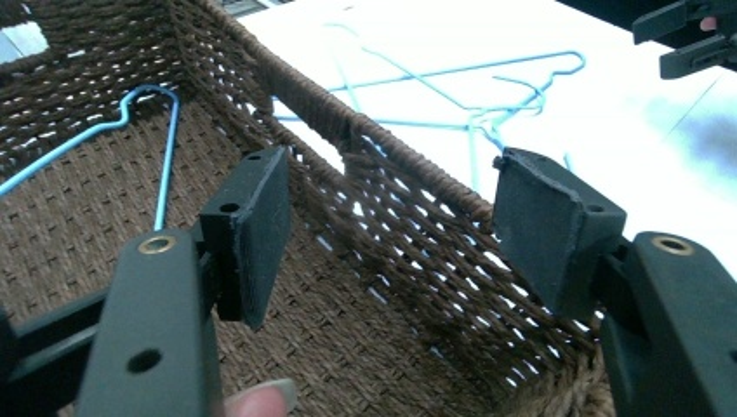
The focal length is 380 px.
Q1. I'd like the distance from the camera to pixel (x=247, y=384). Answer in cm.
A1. 20.6 centimetres

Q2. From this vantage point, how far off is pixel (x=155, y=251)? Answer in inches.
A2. 2.9 inches

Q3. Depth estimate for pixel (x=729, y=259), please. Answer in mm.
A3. 290 millimetres

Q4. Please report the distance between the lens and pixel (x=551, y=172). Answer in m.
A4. 0.095 metres

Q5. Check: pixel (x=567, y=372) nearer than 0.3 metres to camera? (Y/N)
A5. Y

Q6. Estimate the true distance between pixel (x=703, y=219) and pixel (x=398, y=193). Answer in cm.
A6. 29.3 centimetres

